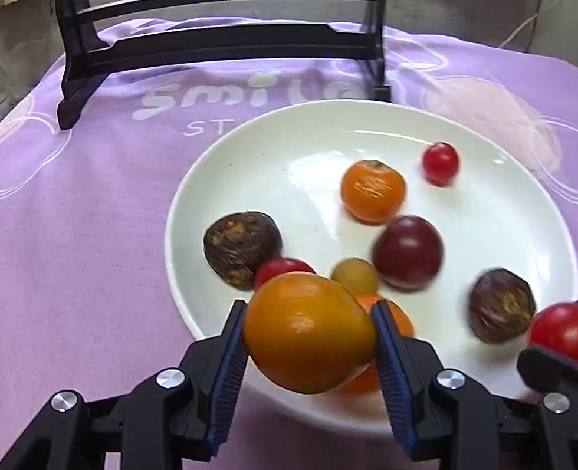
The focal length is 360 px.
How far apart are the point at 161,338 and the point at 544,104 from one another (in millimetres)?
462

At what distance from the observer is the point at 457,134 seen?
0.265m

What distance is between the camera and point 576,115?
1.085 ft

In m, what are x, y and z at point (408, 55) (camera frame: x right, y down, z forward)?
(0.152, -0.230, 0.408)

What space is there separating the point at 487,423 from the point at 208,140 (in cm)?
28.1

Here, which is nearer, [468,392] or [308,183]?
[468,392]

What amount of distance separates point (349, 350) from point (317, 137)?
8.39 inches

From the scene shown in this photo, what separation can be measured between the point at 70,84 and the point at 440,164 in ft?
1.268

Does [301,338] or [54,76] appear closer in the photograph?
[301,338]

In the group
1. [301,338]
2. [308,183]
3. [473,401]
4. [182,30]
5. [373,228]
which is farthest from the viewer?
[182,30]

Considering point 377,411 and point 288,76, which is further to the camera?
point 288,76

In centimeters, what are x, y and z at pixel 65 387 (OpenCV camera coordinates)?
(-12.6, 8.6, 16.2)

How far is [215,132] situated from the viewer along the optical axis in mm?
298

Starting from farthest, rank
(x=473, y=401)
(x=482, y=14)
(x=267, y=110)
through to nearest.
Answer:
(x=482, y=14) > (x=267, y=110) > (x=473, y=401)

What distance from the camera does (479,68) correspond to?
0.382m

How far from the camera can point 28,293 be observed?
197 millimetres

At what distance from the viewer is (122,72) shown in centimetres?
40.4

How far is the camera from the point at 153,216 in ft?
0.792

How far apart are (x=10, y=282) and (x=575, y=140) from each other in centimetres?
54.4

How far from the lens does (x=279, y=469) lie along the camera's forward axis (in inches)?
5.69

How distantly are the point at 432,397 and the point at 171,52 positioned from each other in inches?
15.99

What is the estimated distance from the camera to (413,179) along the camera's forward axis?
263 millimetres

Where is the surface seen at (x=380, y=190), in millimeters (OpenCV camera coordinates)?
(56, -27, 216)
